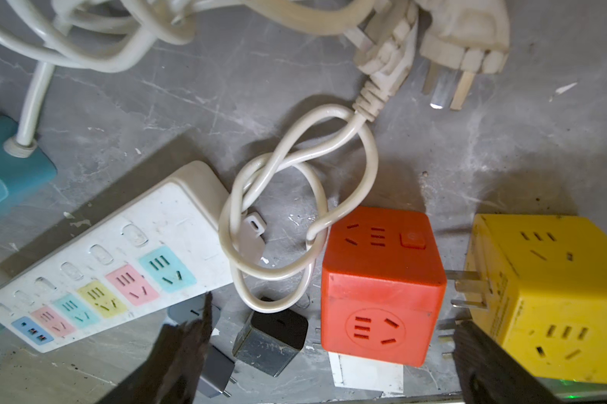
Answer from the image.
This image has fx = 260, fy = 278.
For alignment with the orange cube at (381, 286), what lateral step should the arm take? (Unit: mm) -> 26 mm right
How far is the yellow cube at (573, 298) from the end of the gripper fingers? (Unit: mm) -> about 105 mm
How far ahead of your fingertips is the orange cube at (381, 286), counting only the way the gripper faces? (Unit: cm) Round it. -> about 3 cm
